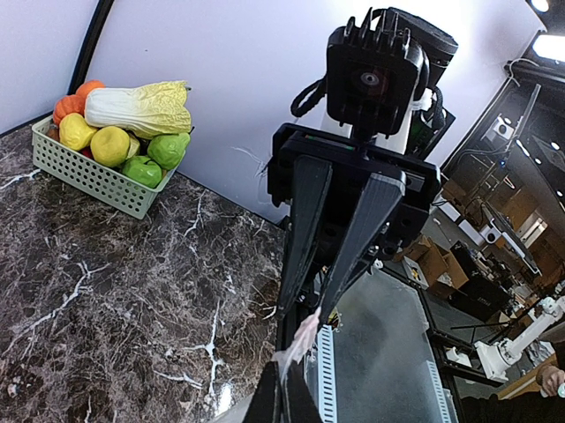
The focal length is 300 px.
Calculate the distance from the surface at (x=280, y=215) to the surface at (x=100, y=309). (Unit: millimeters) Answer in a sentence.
The segment joining the surface at (x=280, y=215) and the surface at (x=100, y=309) has a length of 574 mm.
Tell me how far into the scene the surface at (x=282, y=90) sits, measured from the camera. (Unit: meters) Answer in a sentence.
Looking through the camera, the surface at (x=282, y=90) is about 0.690 m away.
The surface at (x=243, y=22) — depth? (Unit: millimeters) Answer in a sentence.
The depth of the surface at (x=243, y=22) is 611 mm.
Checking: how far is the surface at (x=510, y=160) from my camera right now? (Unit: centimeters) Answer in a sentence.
From the lens, the surface at (x=510, y=160) is about 64.2 cm away.
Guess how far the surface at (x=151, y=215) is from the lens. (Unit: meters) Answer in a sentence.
The camera is separated from the surface at (x=151, y=215) by 0.569 m.
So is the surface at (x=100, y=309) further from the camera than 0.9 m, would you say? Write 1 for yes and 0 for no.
0
